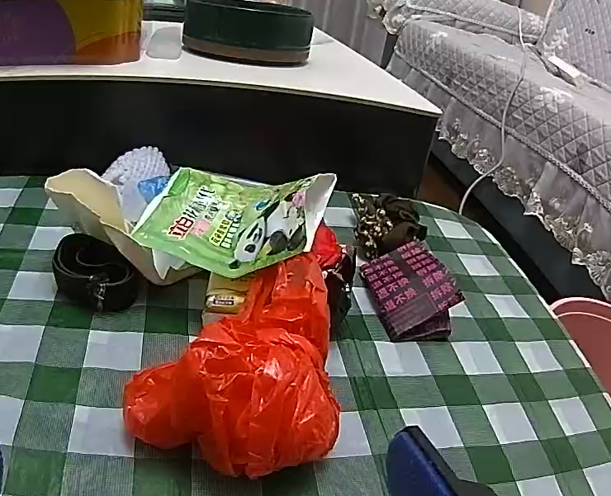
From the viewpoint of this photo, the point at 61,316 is 0.282 m away.
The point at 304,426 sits 0.197 m from the camera.
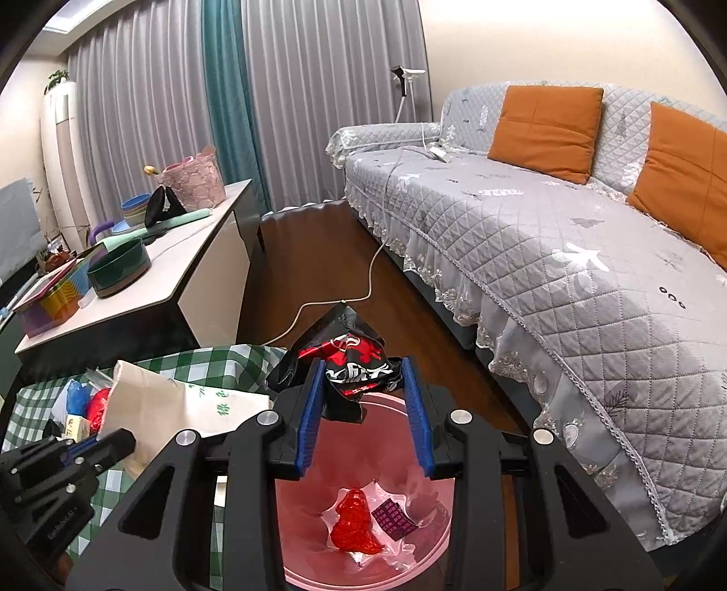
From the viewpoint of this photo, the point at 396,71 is 1.513 m away.
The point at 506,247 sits 0.411 m from the camera.
